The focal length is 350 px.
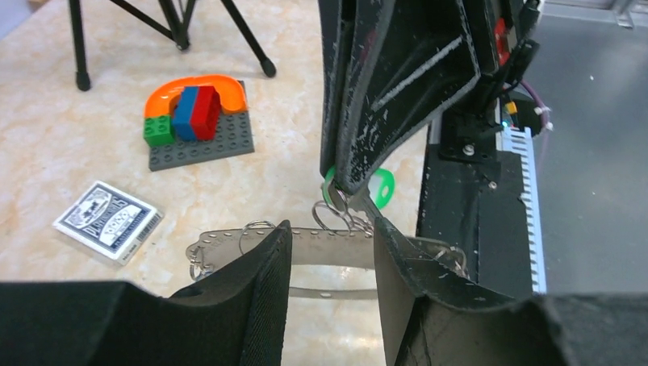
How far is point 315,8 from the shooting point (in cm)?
61.7

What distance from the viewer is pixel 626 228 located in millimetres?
368

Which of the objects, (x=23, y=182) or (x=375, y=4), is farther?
(x=23, y=182)

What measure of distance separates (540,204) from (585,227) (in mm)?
51

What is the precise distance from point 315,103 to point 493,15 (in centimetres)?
36.6

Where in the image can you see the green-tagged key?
(381, 189)

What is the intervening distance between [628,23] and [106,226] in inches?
32.69

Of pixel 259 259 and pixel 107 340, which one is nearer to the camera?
pixel 107 340

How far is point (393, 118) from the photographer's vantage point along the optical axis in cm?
14.9

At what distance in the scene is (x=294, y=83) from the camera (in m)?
0.511

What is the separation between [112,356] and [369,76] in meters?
0.117

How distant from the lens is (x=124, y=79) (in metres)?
0.525

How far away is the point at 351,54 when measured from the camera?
13.1cm

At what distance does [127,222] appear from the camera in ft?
1.224

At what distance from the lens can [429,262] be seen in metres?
0.097

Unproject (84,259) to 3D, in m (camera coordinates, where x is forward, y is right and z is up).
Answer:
(0.373, -0.253, -0.080)

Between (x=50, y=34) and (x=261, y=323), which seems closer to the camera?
(x=261, y=323)

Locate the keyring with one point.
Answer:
(242, 238)

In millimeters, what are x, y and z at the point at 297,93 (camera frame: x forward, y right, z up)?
(500, -38, 128)
